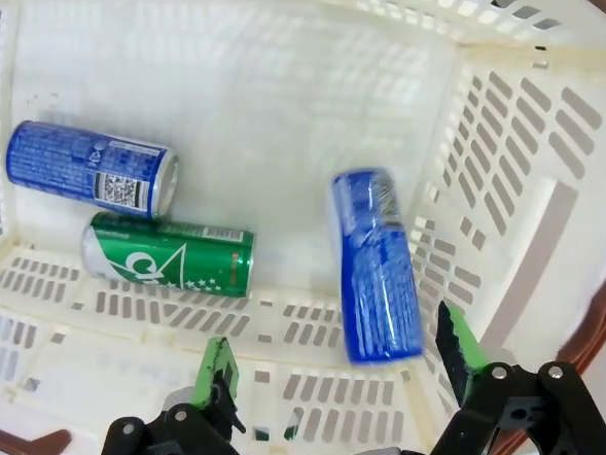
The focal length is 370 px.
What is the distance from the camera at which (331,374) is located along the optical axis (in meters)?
0.24

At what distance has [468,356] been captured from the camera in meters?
0.10

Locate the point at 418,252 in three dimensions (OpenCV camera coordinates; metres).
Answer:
(0.089, 0.019, 0.278)

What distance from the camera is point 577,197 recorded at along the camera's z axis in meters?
0.13

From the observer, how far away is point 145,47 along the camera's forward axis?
0.23 m

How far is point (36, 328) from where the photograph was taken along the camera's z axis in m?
0.21

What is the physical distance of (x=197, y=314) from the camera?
270mm

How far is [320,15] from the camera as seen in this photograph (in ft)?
0.75

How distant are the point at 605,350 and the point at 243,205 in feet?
1.83

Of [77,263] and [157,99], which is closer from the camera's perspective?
[157,99]

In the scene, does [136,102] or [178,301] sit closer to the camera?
[136,102]

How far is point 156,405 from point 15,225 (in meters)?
0.23

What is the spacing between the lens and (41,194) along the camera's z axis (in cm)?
27.3

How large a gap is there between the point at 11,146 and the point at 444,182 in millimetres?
321

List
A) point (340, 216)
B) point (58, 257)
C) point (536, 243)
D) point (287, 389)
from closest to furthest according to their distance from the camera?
point (536, 243) < point (287, 389) < point (340, 216) < point (58, 257)

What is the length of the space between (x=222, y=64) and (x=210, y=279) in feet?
0.51

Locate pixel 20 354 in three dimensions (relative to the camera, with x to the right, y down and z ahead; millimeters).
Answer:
(-191, 81, 187)

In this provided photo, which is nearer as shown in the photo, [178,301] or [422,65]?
[422,65]

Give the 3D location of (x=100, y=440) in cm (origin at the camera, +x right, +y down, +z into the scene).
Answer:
(-11.1, 11.2, 15.6)

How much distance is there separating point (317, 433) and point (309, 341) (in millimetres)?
84

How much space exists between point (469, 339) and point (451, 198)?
0.15 m

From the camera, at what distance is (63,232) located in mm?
289

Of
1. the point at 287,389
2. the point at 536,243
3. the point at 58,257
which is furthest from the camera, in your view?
the point at 58,257
